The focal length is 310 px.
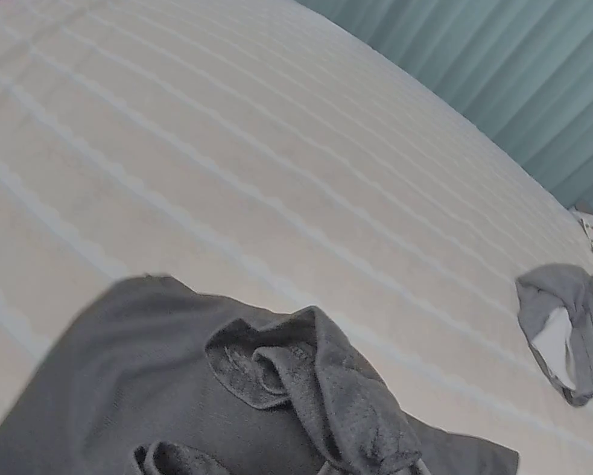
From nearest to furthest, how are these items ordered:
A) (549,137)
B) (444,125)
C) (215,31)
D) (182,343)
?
(182,343), (215,31), (444,125), (549,137)

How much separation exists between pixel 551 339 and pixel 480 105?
1295 mm

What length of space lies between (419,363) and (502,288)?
242 millimetres

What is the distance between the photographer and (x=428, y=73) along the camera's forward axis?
1306 mm

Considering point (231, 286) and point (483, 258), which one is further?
point (483, 258)

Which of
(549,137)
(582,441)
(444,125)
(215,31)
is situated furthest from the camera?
(549,137)

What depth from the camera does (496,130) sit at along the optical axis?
1260mm

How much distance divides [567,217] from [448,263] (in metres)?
0.928

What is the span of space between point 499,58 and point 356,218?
131.5 centimetres

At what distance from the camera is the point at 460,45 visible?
45.72 inches

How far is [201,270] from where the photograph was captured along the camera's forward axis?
25.6 centimetres

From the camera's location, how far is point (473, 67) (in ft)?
3.868

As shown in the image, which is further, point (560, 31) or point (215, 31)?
point (560, 31)

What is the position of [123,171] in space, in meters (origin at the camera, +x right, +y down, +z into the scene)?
(-0.168, -0.066, 0.297)

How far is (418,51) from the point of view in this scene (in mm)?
1274

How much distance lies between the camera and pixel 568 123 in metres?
1.044

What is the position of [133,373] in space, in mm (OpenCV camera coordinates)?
(-96, 73, 164)

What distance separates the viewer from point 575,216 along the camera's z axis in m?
0.963

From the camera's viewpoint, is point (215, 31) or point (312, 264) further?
point (215, 31)

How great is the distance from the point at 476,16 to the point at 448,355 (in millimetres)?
1456

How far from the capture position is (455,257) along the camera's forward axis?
402 millimetres

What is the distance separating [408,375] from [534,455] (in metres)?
0.197

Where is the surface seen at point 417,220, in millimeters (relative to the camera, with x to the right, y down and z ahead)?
(170, -27, 424)
